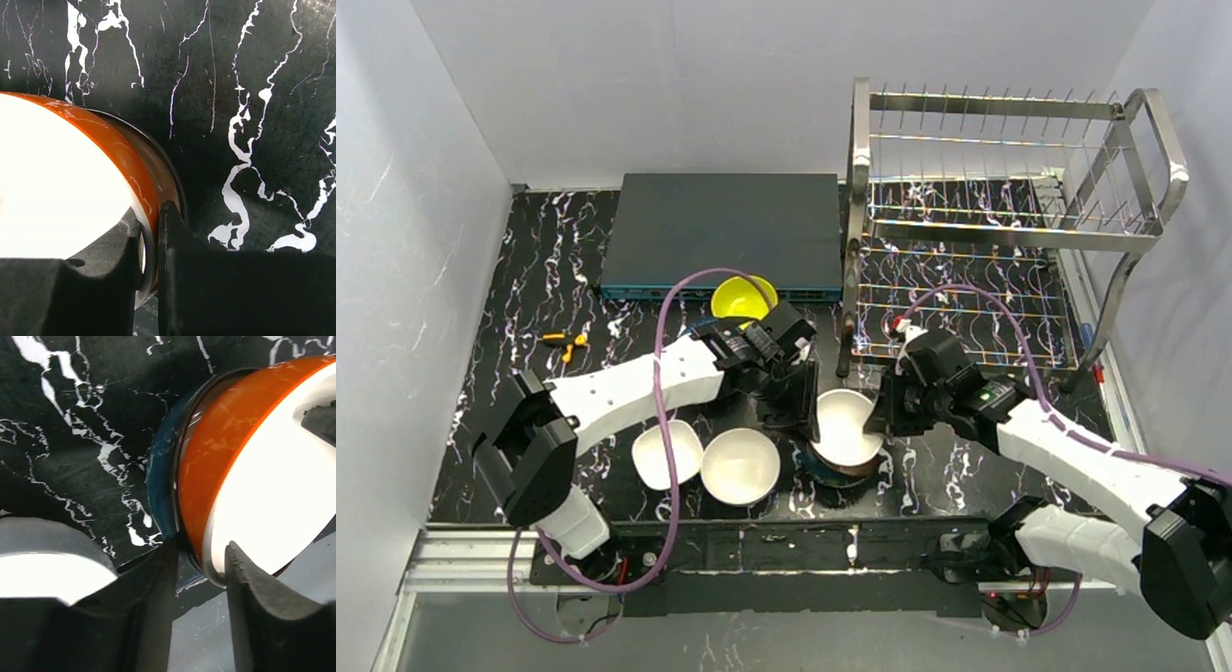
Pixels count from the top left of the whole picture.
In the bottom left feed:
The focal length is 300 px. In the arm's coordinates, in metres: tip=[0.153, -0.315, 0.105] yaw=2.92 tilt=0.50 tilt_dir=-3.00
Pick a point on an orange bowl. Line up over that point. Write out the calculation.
Orange bowl: at (228, 456)
Going straight down, the gripper lands at: (142, 457)
Offset right in the image: about 0.007 m
Offset up in the image: about 0.053 m
Image right, in the arm's axes = (cos(yaw), sin(yaw)) = (cos(2.92), sin(2.92)) = (-0.976, 0.220)
Image up, in the arm's axes = (-sin(yaw), cos(yaw)) = (-0.220, -0.976)
Move = offset right * image right + offset up * image up = 0.007 * (-0.976, 0.220) + 0.053 * (-0.220, -0.976) = (-0.018, -0.050) m
New position = tip + move = (0.153, -0.315) + (-0.018, -0.050) = (0.135, -0.365) m
Distance to move = sqrt((-0.018)^2 + (-0.050)^2) = 0.053 m
Lined up to begin with (within 0.02 m)? 0.053 >= 0.02, so no
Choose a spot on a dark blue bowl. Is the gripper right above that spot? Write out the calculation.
Dark blue bowl: at (162, 476)
Going straight down, the gripper lands at: (142, 457)
Offset right in the image: about -0.008 m, ignoring height (the point only appears right of the landing spot because of the viewpoint)
Offset up in the image: about 0.027 m, ignoring height (the point only appears below the landing spot because of the viewpoint)
Image right, in the arm's axes = (cos(yaw), sin(yaw)) = (cos(2.92), sin(2.92)) = (-0.976, 0.220)
Image up, in the arm's axes = (-sin(yaw), cos(yaw)) = (-0.220, -0.976)
Move = offset right * image right + offset up * image up = -0.008 * (-0.976, 0.220) + 0.027 * (-0.220, -0.976) = (0.002, -0.028) m
New position = tip + move = (0.153, -0.315) + (0.002, -0.028) = (0.155, -0.343) m
Distance to move = sqrt(0.002^2 + (-0.028)^2) = 0.028 m
Lined up (within 0.02 m)? 0.028 >= 0.02, so no
